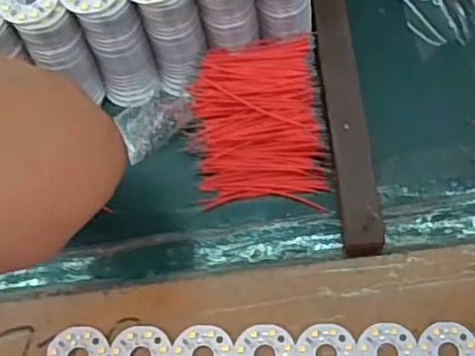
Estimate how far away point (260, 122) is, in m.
0.326
